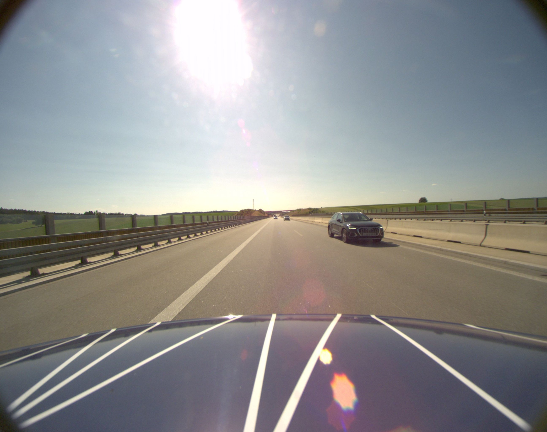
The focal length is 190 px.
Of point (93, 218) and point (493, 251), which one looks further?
point (93, 218)

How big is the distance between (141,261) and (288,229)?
620 inches

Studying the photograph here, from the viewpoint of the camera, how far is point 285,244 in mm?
11026

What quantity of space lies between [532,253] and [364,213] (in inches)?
1765

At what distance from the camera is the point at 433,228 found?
9.10m

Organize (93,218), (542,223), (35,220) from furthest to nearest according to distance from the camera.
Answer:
1. (542,223)
2. (93,218)
3. (35,220)

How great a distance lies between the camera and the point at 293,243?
11157mm

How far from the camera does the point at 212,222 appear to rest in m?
23.2

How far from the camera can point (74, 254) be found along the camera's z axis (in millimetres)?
6029

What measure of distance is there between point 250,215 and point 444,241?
54282mm

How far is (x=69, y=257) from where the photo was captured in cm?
593

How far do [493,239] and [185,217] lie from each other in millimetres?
18436

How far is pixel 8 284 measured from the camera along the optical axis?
5.02 m

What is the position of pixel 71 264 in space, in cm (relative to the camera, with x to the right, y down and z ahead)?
(-748, 171, 709)

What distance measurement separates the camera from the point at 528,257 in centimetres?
553

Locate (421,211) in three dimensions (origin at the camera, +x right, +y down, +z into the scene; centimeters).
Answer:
(2230, -94, 2905)

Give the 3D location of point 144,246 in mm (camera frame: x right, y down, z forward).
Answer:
(-7482, 1641, 11076)

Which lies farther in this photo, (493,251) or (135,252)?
(135,252)

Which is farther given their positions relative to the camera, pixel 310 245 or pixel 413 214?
pixel 413 214

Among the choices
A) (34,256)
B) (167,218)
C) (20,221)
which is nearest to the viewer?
(34,256)

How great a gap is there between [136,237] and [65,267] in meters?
2.69

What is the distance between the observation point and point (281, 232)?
18.4 metres

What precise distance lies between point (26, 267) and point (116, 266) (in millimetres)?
2165
